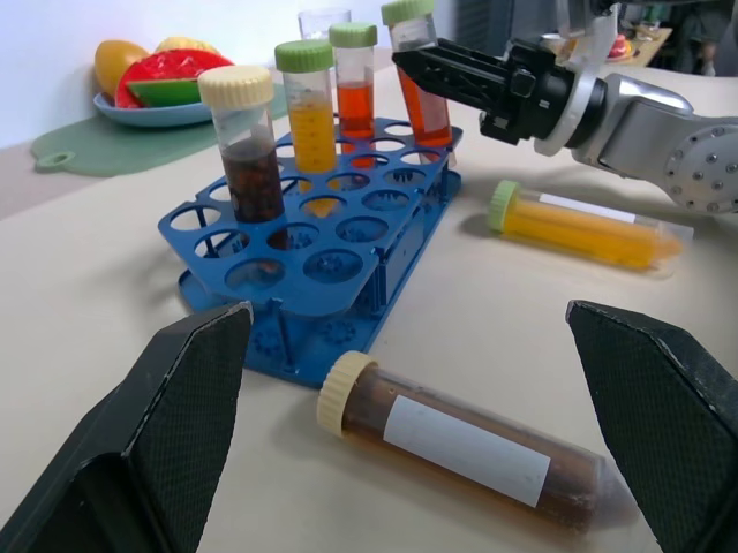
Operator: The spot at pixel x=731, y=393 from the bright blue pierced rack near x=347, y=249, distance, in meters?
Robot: Roughly 0.180 meters.
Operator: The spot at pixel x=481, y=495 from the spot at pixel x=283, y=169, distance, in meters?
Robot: Roughly 0.234 meters.
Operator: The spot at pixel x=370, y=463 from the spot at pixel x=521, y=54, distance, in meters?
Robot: Roughly 0.264 meters.
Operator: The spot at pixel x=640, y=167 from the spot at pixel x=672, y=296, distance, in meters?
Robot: Roughly 0.099 meters.
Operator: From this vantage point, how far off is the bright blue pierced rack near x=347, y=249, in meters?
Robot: Roughly 0.229 meters.
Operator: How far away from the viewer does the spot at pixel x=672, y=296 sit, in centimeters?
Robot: Roughly 25.4 centimeters.
